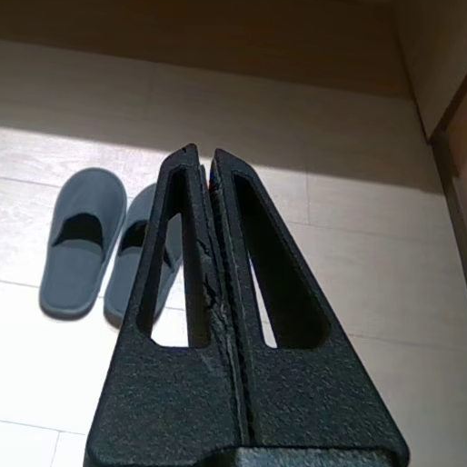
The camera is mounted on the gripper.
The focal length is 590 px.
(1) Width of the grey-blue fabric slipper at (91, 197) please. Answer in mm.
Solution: 95 mm
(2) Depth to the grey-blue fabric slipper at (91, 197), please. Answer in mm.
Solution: 896 mm
